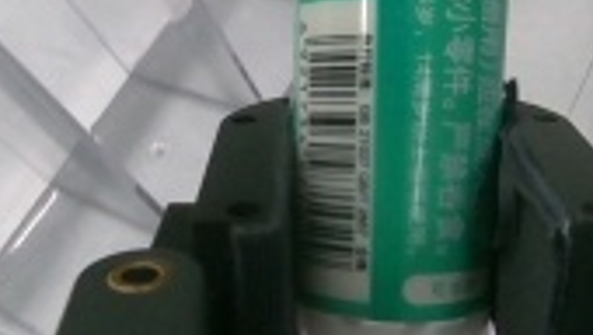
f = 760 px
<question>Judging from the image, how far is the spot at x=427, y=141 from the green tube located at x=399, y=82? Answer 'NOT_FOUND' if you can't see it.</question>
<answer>0.7 centimeters.</answer>
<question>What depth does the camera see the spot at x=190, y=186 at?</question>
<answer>21.0 centimeters.</answer>
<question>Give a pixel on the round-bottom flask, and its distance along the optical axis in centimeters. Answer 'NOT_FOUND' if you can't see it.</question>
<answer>NOT_FOUND</answer>
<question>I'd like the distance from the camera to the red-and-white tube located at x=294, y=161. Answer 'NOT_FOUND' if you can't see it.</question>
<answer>NOT_FOUND</answer>
